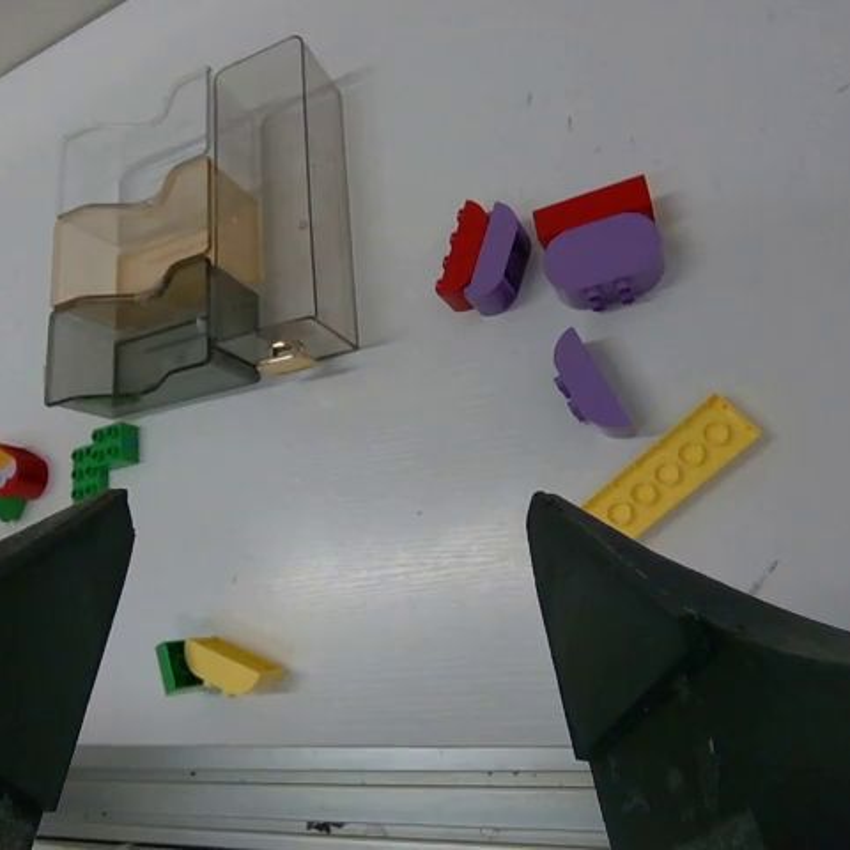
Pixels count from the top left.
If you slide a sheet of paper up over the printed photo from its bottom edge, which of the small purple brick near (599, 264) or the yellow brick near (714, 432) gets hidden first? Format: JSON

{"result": "the yellow brick"}

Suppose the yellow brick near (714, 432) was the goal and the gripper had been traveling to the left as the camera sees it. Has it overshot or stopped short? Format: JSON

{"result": "overshot"}

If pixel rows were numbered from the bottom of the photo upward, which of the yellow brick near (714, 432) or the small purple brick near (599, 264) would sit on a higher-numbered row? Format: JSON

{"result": "the small purple brick"}

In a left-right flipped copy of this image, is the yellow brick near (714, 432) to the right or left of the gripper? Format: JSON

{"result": "left"}

